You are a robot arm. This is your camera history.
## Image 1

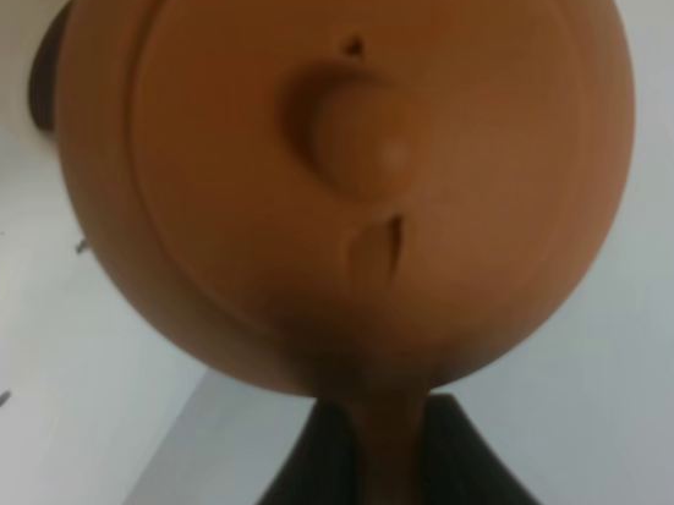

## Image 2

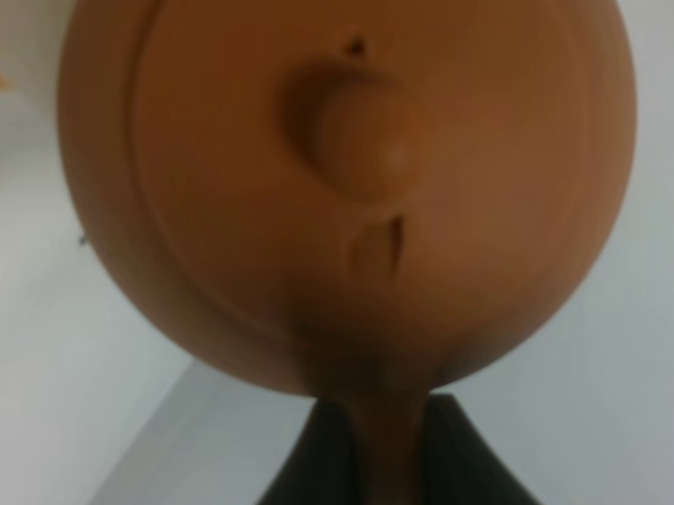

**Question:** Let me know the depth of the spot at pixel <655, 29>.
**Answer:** Depth: 15.7 inches.

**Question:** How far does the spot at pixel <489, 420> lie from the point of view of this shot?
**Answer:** It's roughly 18.6 inches from the lens.

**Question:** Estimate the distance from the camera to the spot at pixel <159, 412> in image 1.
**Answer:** Its depth is about 18.3 inches.

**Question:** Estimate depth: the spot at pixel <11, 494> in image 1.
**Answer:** 14.2 inches.

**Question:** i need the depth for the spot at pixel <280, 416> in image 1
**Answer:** Around 20.2 inches.

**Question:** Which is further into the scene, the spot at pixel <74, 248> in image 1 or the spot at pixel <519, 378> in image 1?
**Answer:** The spot at pixel <519, 378> in image 1 is the more distant one.

